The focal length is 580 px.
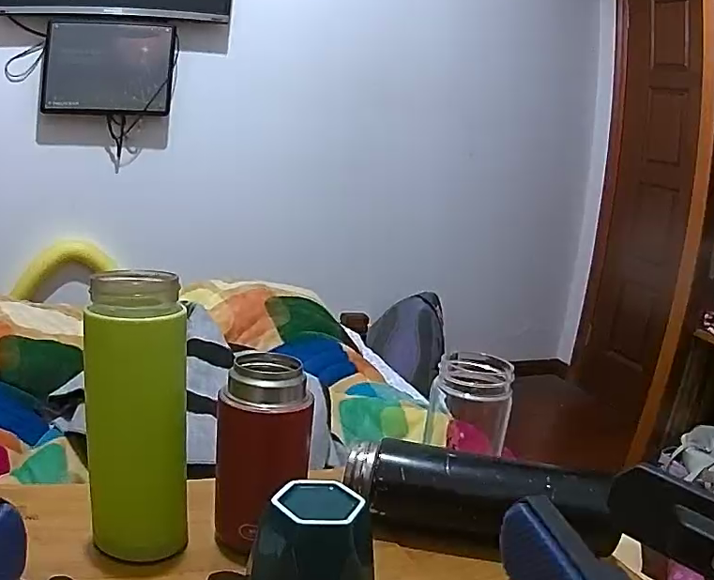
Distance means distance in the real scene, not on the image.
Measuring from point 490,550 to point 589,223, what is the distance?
247.2 centimetres

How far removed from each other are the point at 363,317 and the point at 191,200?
0.73 m

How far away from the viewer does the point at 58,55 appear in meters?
1.46

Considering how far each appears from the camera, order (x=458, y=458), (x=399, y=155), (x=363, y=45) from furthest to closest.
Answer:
(x=399, y=155) > (x=363, y=45) > (x=458, y=458)

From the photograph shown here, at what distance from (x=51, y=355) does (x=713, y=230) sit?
5.413 ft

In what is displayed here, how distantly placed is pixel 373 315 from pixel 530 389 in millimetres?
886

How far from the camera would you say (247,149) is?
1863 millimetres

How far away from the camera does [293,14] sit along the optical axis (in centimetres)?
180.6

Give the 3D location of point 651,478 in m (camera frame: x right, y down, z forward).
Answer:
(0.081, 0.048, 0.135)

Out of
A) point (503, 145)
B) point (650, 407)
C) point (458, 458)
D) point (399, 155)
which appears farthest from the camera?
point (503, 145)

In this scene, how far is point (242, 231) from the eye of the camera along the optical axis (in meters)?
1.93

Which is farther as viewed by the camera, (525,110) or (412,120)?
(525,110)

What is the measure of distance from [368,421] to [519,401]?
5.890 ft

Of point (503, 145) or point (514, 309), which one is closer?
point (503, 145)

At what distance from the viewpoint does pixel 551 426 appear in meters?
2.20

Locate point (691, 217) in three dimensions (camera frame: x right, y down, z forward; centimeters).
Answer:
(94.0, -21.7, 141.3)

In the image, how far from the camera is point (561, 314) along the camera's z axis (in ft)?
8.87

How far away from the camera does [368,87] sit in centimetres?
198.8

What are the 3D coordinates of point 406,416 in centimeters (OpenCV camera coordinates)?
(7.1, 17.2, 78.4)

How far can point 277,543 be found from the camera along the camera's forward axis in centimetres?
25.3

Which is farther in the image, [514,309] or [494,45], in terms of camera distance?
[514,309]

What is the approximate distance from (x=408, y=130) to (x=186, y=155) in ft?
2.70

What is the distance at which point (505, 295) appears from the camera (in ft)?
8.19
